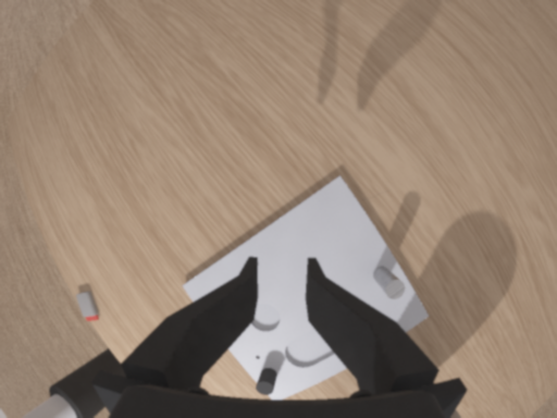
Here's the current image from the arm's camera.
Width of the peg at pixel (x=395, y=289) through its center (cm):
1.5
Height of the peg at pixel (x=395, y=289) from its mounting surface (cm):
4.3
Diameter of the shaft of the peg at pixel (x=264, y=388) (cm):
1.6
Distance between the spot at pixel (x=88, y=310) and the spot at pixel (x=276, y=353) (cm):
23.1
